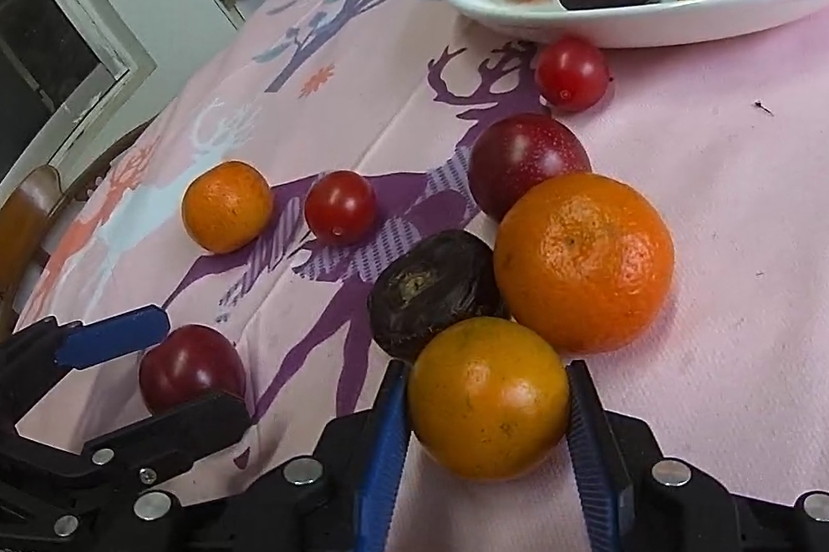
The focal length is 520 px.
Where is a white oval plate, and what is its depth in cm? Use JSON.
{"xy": [654, 23], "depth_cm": 16.9}
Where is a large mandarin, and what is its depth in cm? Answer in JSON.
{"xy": [583, 261], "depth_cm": 11.3}
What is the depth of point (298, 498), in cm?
7.0
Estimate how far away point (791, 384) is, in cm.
10.6
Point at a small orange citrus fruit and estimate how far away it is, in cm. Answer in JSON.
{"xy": [489, 399], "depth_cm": 10.1}
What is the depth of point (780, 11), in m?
0.16
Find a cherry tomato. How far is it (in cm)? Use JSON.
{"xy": [572, 73], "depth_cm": 18.4}
